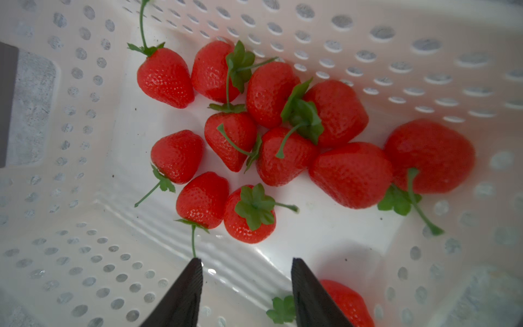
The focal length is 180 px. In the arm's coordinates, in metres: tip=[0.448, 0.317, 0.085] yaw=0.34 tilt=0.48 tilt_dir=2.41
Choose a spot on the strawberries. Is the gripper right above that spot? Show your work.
Strawberries: at (235, 142)
Going straight down, the gripper lands at: (263, 239)
Offset right in the picture ~ -0.019 m
Offset up in the picture ~ 0.063 m
Picture right, in the arm's axes = (cos(yaw), sin(yaw)) = (cos(0.34), sin(0.34)) = (0.943, 0.333)
Picture up, in the arm's axes = (-sin(yaw), cos(yaw)) = (-0.333, 0.943)
Move = offset right * picture right + offset up * picture up = -0.019 * (0.943, 0.333) + 0.063 * (-0.333, 0.943) = (-0.039, 0.053) m
Goal = tip + move = (0.448, 0.317) + (-0.039, 0.053) = (0.409, 0.370) m
Distance to move = sqrt((-0.039)**2 + 0.053**2) = 0.066 m
Lined up (within 0.02 m)? 0.066 >= 0.02, so no
